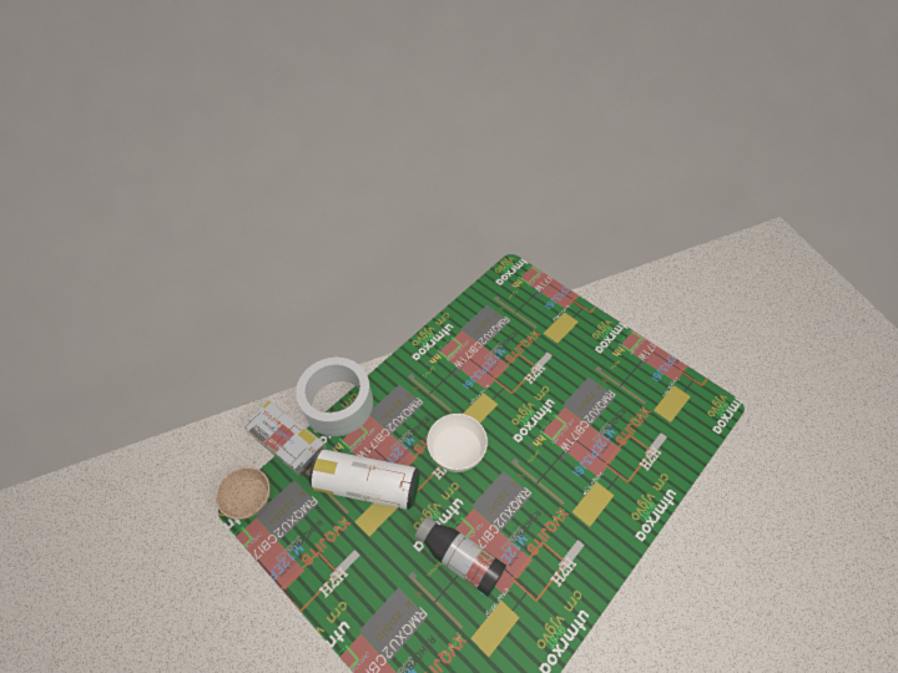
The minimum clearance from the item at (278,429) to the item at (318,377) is 10 millimetres.
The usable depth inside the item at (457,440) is 25 millimetres.
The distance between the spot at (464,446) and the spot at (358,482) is 156 millimetres.
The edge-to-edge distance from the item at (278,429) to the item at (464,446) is 139 millimetres.
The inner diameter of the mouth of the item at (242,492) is 64 millimetres.
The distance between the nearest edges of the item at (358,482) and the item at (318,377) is 34 millimetres.
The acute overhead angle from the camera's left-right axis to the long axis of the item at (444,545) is 35 deg.
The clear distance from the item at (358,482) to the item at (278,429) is 9 millimetres.
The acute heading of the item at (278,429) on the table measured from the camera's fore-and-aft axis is 52 deg.
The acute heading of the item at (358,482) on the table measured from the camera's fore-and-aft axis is 78 deg.
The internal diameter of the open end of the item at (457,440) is 78 millimetres.
